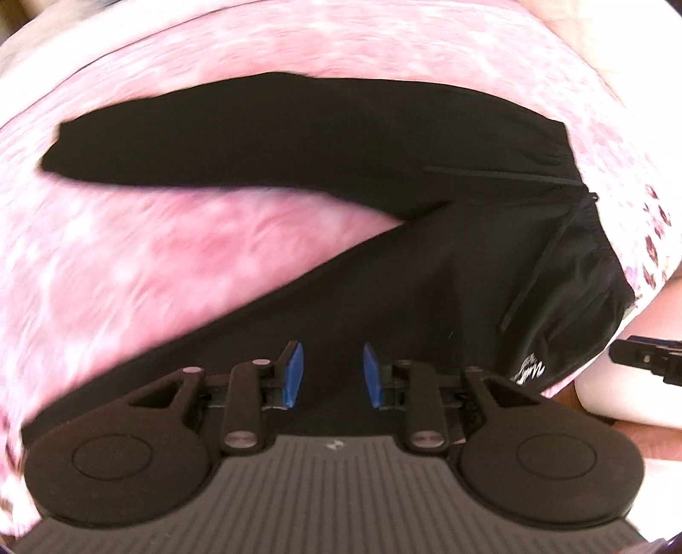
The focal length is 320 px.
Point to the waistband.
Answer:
(588, 238)

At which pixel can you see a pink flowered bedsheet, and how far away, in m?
(170, 255), 0.313 m

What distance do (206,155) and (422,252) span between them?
0.280 m

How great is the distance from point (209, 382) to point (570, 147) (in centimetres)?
57.0

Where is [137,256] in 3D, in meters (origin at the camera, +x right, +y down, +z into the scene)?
(-0.225, -0.020, 0.311)

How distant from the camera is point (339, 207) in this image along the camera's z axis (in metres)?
0.336

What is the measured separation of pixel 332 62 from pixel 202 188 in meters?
0.273

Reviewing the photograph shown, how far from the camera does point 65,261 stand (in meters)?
0.304

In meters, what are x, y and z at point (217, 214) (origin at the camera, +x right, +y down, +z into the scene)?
(-0.130, -0.066, 0.327)

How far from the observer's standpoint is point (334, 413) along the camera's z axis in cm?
27.7

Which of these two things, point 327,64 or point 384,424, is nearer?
point 384,424

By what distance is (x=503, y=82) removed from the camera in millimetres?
413

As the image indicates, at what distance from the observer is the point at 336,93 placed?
0.380 meters

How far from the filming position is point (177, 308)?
30.0 centimetres

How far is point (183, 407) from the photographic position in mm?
70

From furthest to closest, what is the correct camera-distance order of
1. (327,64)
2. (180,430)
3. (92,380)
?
1. (327,64)
2. (92,380)
3. (180,430)

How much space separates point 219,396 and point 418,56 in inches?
20.90

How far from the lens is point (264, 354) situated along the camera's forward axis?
0.949ft

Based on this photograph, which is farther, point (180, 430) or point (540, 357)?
point (540, 357)
